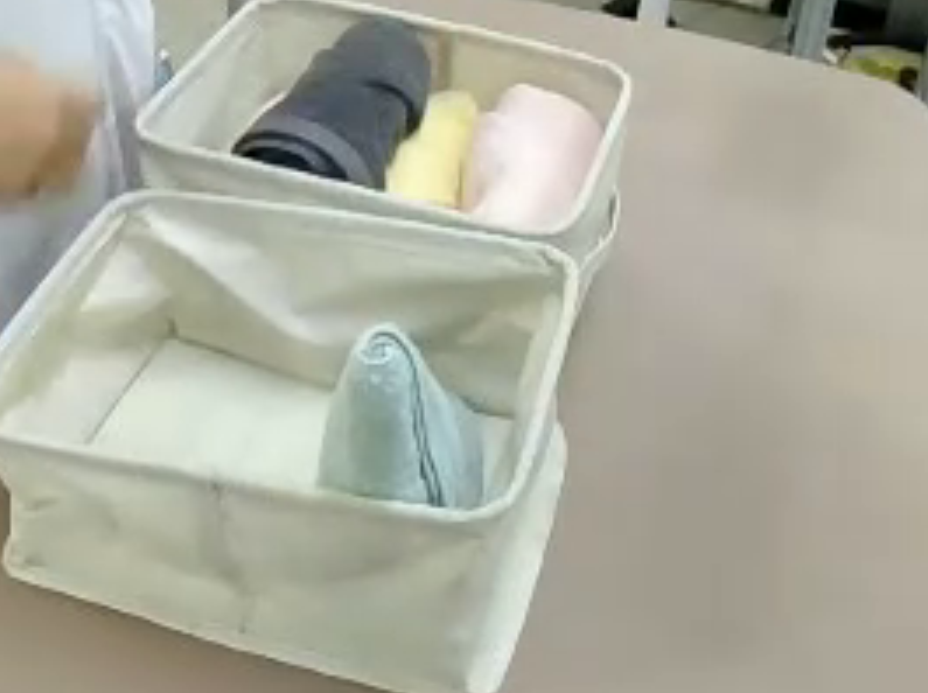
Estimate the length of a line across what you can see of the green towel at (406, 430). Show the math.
Physical size ~ 6.7 cm
Opposite edges: (398, 497), (416, 352)
Apparent size = sqrt((416 - 398)**2 + (497 - 352)**2) = 146 px
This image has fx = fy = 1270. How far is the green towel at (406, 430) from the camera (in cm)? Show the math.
Distance from the camera = focal length * physical size / apparent size = 1270 * 6.7 / 146 = 58.3 cm
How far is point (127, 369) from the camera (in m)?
0.778
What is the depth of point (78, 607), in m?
0.669
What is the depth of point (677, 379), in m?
0.805
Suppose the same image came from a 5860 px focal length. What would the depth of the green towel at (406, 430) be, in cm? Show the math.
Distance from the camera = focal length * physical size / apparent size = 5860 * 6.7 / 146 = 268.9 cm
